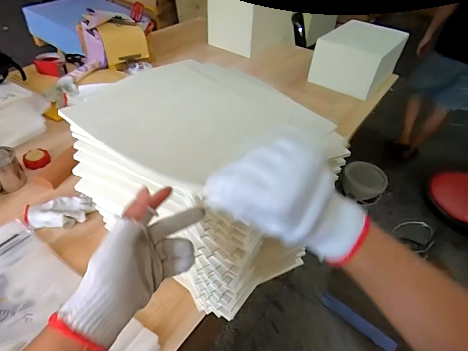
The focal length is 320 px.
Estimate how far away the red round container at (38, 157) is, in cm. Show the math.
Opposite edges: (22, 159), (50, 159)
Actual span ≈ 8.1 cm
Apparent span = 50 - 22 = 28 px
Depth = focal length * actual span / apparent span = 320 * 8.1 / 28 = 92.6 cm
